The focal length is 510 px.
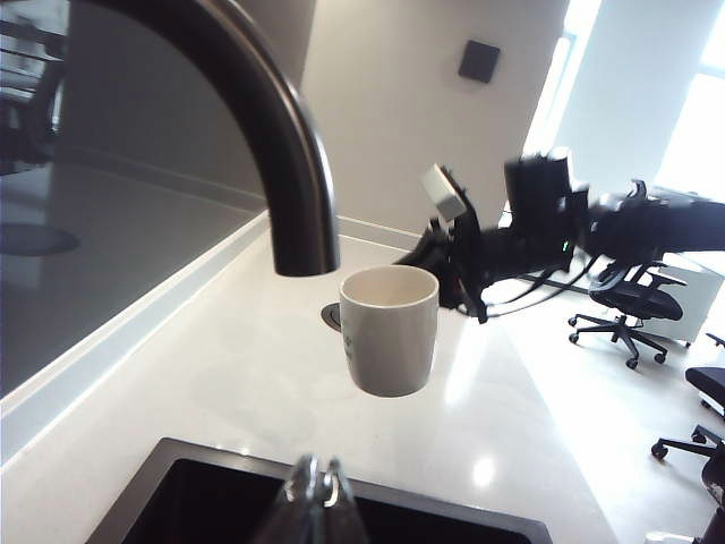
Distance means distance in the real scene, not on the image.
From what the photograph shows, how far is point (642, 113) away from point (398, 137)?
3.43 m

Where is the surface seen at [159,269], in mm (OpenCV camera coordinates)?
(-300, -6, 726)

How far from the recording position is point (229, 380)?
0.65 m

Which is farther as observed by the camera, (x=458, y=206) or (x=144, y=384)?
(x=144, y=384)

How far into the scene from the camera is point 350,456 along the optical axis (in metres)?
0.56

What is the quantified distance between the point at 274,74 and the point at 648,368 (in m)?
3.57

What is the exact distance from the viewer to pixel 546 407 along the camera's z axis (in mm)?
780

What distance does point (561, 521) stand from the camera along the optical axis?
544 mm

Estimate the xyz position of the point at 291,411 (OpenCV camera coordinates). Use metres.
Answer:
(-0.096, 0.166, 0.616)

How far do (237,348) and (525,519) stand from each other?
0.43 meters

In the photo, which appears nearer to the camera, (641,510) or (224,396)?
(224,396)

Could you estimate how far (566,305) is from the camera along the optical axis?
4.06 m

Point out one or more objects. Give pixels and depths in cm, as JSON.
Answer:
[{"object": "faucet", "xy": [266, 126], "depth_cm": 16.0}, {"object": "mug", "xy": [387, 329], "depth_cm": 41.2}, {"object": "pale counter", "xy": [228, 387], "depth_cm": 63.5}]

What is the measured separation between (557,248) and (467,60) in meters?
0.95

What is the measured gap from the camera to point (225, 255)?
99.7cm

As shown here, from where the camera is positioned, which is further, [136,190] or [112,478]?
[136,190]

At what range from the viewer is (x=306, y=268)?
174mm

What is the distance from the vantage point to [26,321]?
46.1 centimetres
